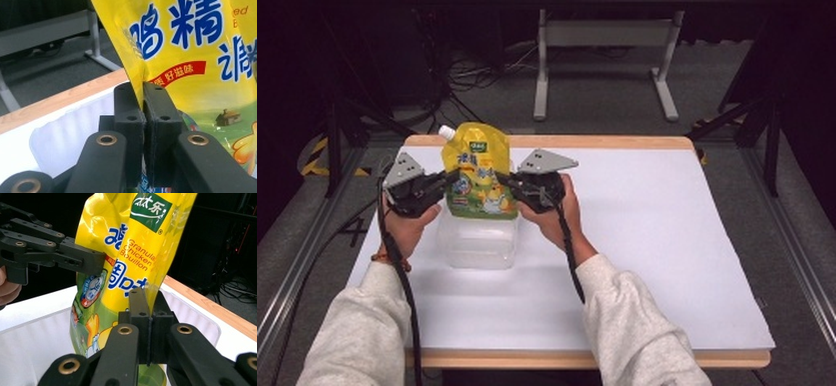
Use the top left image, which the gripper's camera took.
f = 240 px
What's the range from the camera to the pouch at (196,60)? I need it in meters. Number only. 0.111
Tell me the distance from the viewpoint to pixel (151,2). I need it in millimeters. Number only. 98
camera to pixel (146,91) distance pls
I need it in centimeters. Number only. 10.2
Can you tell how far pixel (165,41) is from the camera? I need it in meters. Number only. 0.107
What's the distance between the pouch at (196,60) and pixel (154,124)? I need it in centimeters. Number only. 4.6
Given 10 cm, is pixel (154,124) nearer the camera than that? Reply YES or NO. YES
